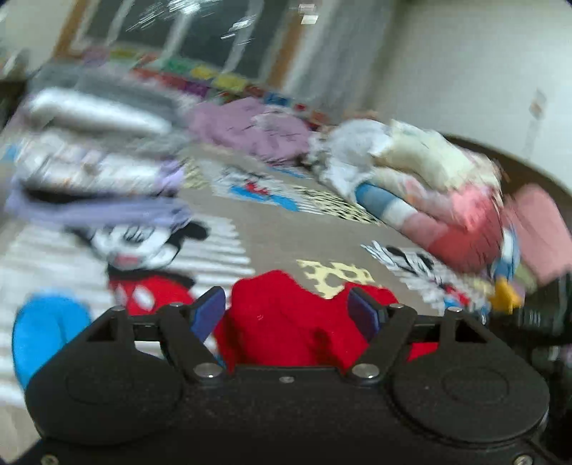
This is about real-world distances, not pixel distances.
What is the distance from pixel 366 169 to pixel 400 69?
1.25m

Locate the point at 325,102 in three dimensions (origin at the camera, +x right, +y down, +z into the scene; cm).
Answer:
(26.3, -88.8, 169.3)

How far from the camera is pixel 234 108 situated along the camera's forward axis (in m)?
1.40

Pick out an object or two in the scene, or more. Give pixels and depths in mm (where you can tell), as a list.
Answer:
- red sweater (286, 322)
- cartoon-print bed cover (271, 232): 456 mm

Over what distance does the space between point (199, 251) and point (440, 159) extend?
2.590 ft

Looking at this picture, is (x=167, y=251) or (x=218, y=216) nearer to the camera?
(x=167, y=251)

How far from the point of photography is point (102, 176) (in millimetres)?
266

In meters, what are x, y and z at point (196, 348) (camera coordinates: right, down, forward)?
(-0.026, 0.034, 0.068)

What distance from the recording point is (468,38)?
1094 millimetres

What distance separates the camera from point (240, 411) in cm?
4.7

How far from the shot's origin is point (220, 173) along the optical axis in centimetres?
72.6

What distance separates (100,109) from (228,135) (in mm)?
1068

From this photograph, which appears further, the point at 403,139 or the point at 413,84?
the point at 413,84

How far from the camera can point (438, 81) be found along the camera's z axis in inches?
53.03

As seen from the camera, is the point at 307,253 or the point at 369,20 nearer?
the point at 307,253

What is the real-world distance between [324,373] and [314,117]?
6.098 feet

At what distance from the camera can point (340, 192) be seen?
105.0cm

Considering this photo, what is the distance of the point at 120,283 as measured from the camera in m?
0.20
